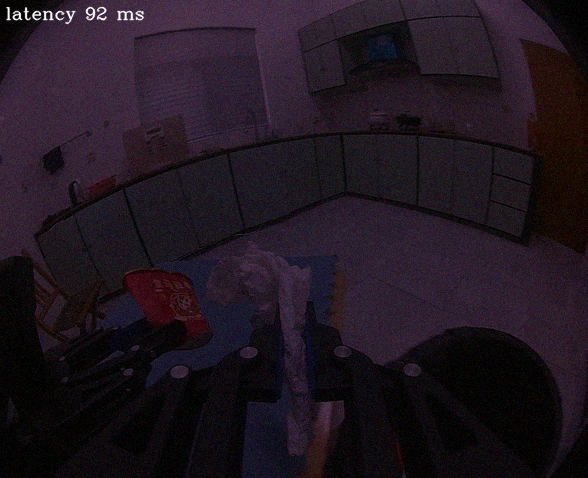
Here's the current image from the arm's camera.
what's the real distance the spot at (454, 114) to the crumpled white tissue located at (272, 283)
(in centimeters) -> Around 264 cm, point to point.
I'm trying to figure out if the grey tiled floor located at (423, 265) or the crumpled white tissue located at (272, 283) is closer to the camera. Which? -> It looks like the crumpled white tissue is nearer.
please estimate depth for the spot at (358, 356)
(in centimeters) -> I'd estimate 7 cm.
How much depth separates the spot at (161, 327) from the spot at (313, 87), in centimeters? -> It's 226 cm farther away.
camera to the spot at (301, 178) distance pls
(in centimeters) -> The camera is 219 cm from the spot at (301, 178).
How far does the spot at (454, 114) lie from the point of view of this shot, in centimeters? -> The camera is 158 cm from the spot at (454, 114).
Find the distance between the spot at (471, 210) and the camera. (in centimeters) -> Roughly 151 cm.
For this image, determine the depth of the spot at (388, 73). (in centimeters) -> 179 cm from the camera.
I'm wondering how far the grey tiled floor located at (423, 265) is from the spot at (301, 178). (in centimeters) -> It comes to 145 cm.
